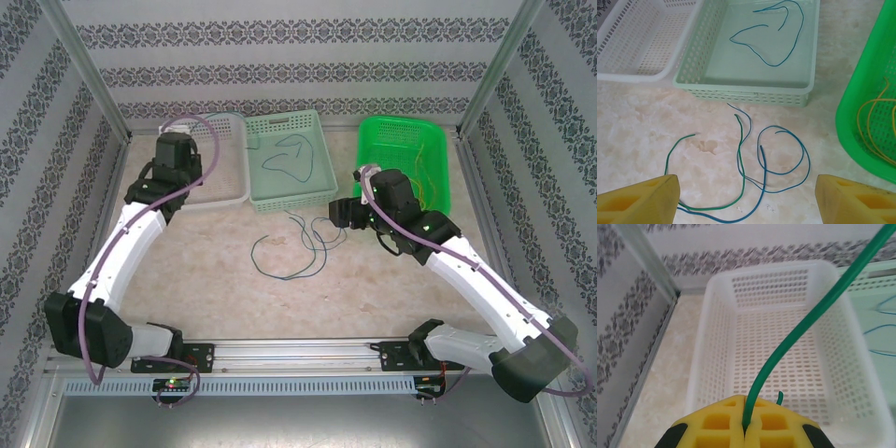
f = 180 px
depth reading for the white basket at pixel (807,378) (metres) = 0.352
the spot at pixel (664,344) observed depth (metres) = 0.465
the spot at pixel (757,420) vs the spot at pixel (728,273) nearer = spot at pixel (757,420)
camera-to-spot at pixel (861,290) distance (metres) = 0.418
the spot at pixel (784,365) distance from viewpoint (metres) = 0.373
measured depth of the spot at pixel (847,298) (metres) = 0.313
